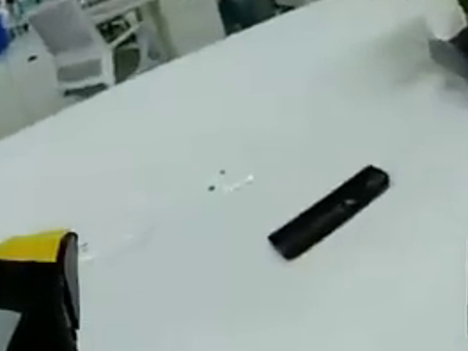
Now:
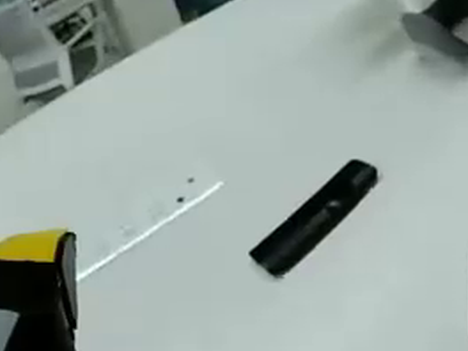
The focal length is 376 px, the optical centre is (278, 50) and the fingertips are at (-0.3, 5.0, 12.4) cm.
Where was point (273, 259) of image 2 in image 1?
[289, 245]
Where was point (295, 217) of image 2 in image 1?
[312, 209]
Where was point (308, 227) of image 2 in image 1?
[323, 219]
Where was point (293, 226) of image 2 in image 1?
[310, 217]
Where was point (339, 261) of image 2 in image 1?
[347, 252]
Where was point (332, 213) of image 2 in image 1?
[346, 209]
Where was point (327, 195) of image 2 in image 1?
[343, 194]
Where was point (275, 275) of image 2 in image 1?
[289, 260]
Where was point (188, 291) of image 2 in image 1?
[206, 270]
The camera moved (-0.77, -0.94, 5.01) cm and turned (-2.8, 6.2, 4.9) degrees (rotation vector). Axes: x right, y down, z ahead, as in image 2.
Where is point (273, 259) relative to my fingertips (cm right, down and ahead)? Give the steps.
Match in image 1: (289, 245)
Lens distortion: too large to triangulate
Depth ≈ 29.9 cm
Right of the camera ≈ -0.4 cm
Down from the camera ≈ 18.7 cm
From the fingertips = (right, down, depth) - fingertips = (-0.4, 18.7, 29.9) - (-0.3, 5.0, 12.4) = (-0.1, 13.7, 17.5) cm
Would closing now pinch that exact spot? no
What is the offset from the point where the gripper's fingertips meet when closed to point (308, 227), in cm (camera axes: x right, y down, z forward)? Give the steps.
Match in image 1: (323, 219)
Lens distortion: large, but it has little effect on this depth
Without the rotation = (323, 219) rotated by (2.8, -6.2, -4.9) degrees = (295, 193)
Shift in y = 193 - 227 = -34 px
Pixels from centre = 193 - 50 = 143 px
Depth = (focal length × move down - pixels from centre × move ahead) / shift = (376 × (-0.94) - 143 × 5.01) / (-34) = (-353.44 - 716.43) / (-34) = -1069.87 / (-34) = 31.5 cm
Right of the camera ≈ 2.8 cm
Down from the camera ≈ 16.1 cm
From the fingertips = (right, down, depth) - fingertips = (2.8, 16.1, 31.5) - (-0.3, 5.0, 12.4) = (3.1, 11.1, 19.1) cm
Would closing now pinch that exact spot? no
